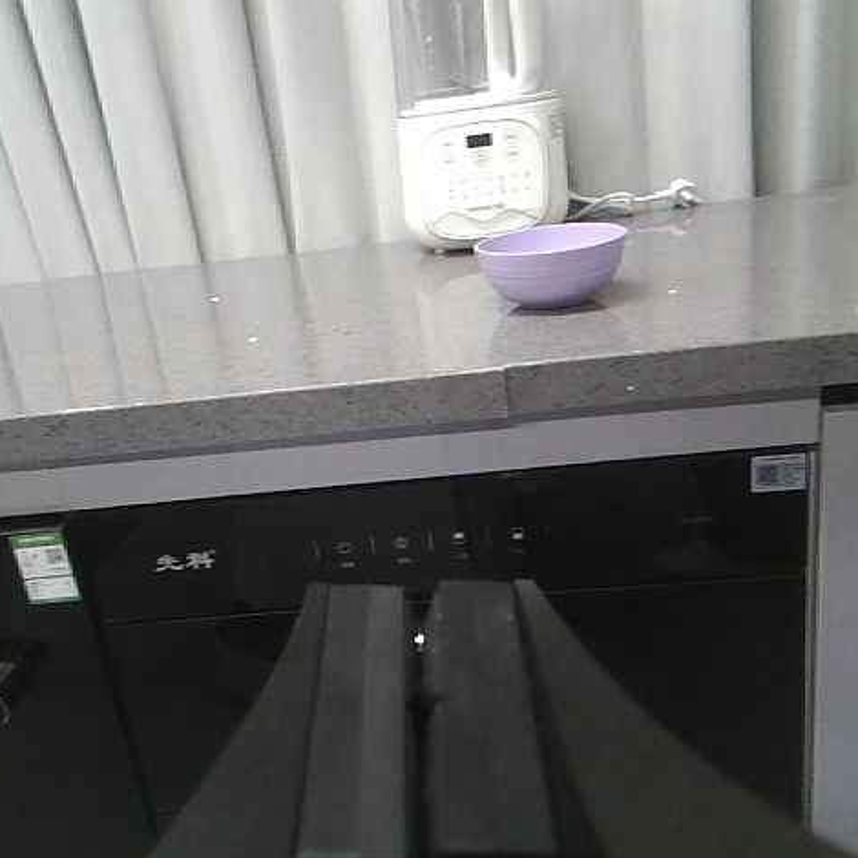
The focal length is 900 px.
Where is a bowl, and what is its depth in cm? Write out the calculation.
Position in the image: (548, 265)
Edges: (484, 272), (619, 260)
Span in the image = √((619 − 484)² + (272 − 260)²) = 136 px
Physical span ≈ 11.5 cm
Depth = focal length × physical span / span in the image = 900 × 11.5 / 136 = 76.1 cm
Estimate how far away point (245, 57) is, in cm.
122.7
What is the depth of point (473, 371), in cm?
66.7
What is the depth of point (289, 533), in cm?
74.3
